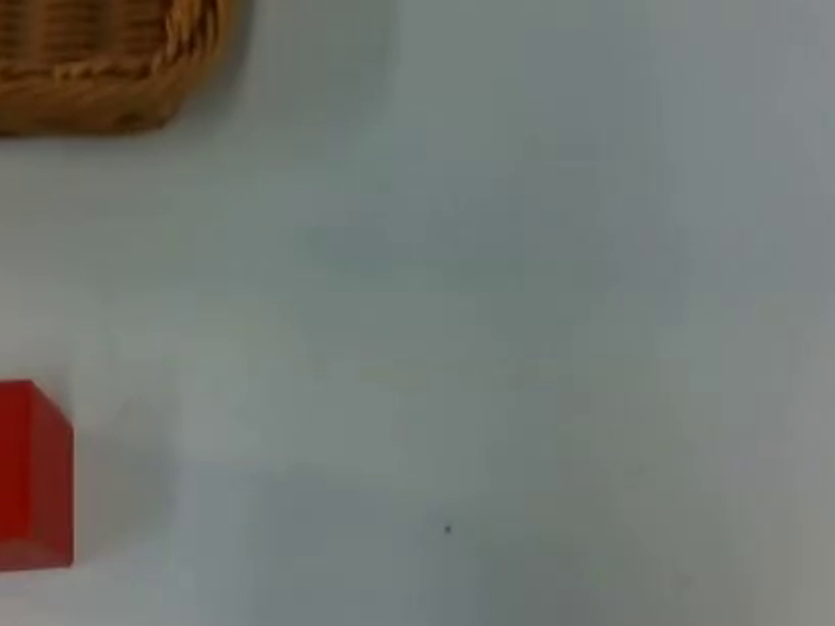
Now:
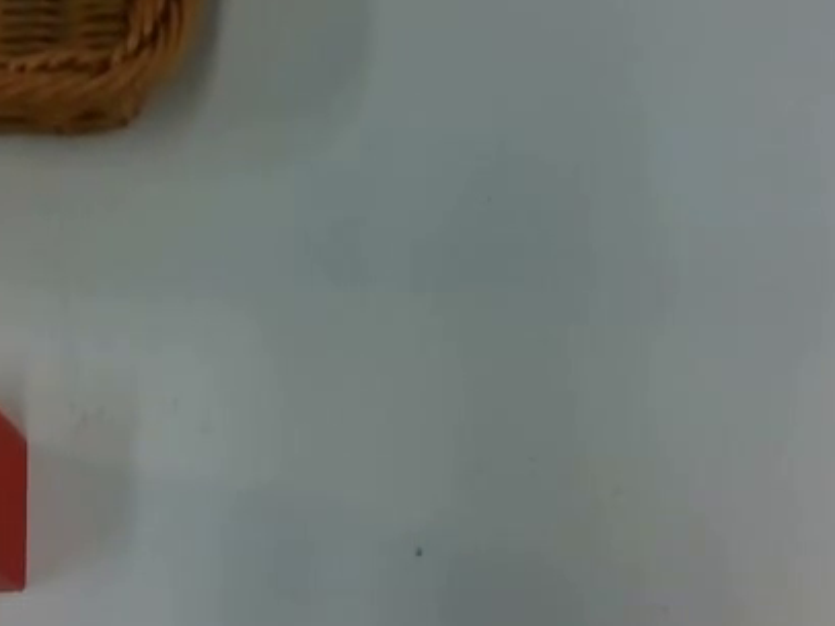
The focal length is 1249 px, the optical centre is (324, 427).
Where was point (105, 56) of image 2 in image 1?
[146, 62]
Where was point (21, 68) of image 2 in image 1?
[66, 75]
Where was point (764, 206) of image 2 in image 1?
[776, 198]
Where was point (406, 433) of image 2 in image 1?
[431, 418]
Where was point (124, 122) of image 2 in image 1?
[161, 124]
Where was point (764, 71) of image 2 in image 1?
[776, 67]
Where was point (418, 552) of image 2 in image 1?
[444, 531]
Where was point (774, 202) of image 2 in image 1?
[786, 194]
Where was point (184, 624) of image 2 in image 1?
[221, 600]
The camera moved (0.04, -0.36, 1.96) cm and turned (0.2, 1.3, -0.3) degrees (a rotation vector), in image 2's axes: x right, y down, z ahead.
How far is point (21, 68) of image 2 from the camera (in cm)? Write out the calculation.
Match in image 1: (66, 75)
Lens distortion: small
With the camera's turn undone = (66, 75) rotated by (-0.2, -1.3, 0.3) degrees = (38, 77)
Disparity in x = 38 − 21 = 17 px
Pixels from centre = 38 − 324 = -286 px
Depth = (focal length × move right − pixels from centre × move ahead) ÷ disparity = (1249 × 0.04 − (-286) × 1.96) ÷ 17 = (49.96 − (-560.56)) ÷ 17 = 610.52 ÷ 17 = 35.9 cm
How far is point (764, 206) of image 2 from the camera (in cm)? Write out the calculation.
Match in image 1: (776, 198)
Lens distortion: small
With the camera's turn undone = (776, 198) rotated by (-0.2, -1.3, 0.3) degrees = (745, 207)
Disparity in x = 745 − 764 = -19 px
Pixels from centre = 745 − 324 = 421 px
Depth = (focal length × move right − pixels from centre × move ahead) ÷ disparity = (1249 × 0.04 − 421 × 1.96) ÷ (-19) = (49.96 − 825.16) ÷ (-19) = -775.2 ÷ (-19) = 40.8 cm
